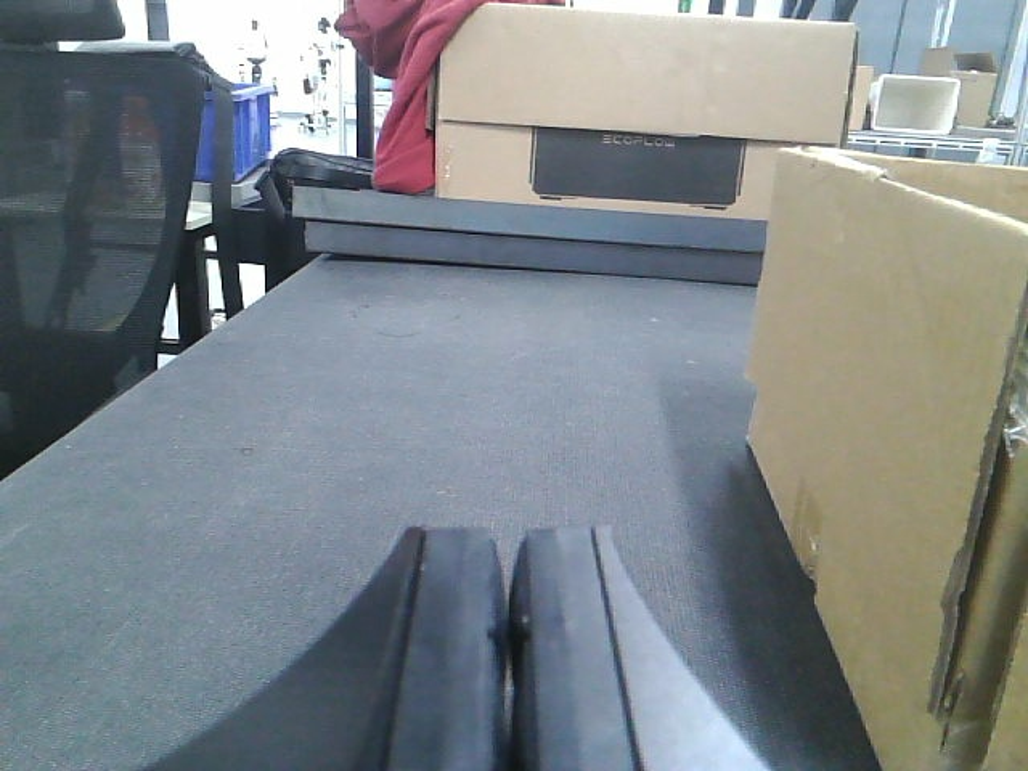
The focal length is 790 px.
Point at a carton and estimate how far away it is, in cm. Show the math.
Pixel: (569, 108)
Edge pixels: (436, 99), (845, 124)
Size in the image = sqrt((845 - 436)^2 + (124 - 99)^2) = 410 px
True size: about 48.2 cm
Depth = focal length * true size / size in the image = 790 * 48.2 / 410 = 92.9 cm
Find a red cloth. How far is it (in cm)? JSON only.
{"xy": [402, 36], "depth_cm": 97.3}
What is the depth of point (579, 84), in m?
0.931
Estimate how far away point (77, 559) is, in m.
0.385
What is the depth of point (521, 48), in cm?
92.1
